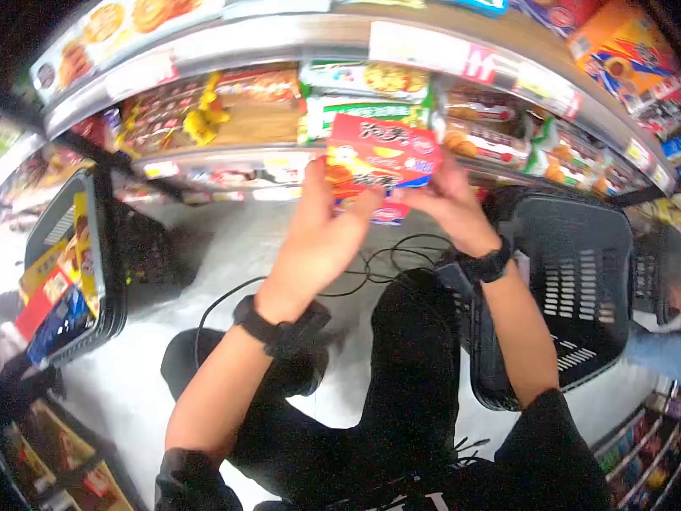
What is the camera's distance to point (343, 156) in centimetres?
25.7

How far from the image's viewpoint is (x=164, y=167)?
1.420 ft

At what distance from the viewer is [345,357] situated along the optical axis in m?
0.745

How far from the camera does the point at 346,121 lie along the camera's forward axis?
0.246 m

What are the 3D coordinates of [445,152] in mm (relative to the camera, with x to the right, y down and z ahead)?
(129, -128, 288)

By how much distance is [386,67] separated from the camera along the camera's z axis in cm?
29.2

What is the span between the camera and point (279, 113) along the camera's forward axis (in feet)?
1.352

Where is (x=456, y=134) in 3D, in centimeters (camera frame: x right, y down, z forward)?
(19.0, -20.0, 36.8)

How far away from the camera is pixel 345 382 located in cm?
74.3

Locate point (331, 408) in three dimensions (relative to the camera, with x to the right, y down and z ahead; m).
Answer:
(-0.030, 0.495, 0.746)

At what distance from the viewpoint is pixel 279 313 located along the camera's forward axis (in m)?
0.204

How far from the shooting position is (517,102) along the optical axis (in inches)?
14.39
